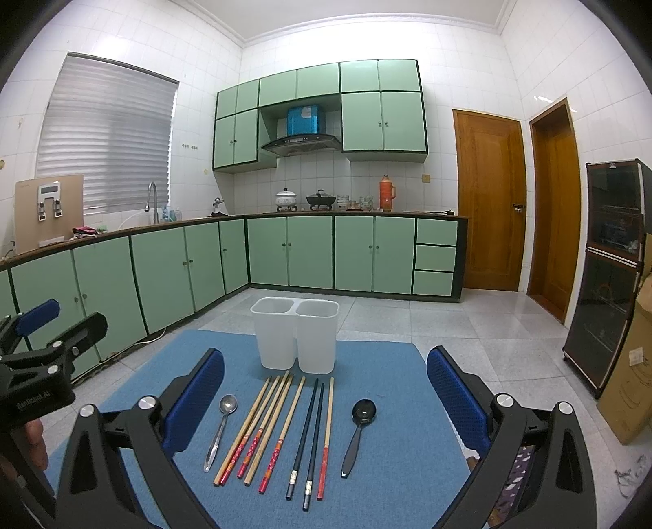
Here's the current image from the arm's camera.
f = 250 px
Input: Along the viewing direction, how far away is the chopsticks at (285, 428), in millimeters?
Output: 303 millimeters from the camera.
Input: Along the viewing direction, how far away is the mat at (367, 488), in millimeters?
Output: 206 millimeters from the camera.
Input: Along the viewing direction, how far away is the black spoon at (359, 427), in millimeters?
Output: 302 millimeters from the camera.
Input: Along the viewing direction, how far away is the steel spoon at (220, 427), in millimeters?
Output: 288 millimeters from the camera.
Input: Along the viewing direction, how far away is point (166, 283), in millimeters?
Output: 1532 millimeters from the camera.
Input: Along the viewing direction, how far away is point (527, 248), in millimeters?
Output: 2180 millimeters from the camera.
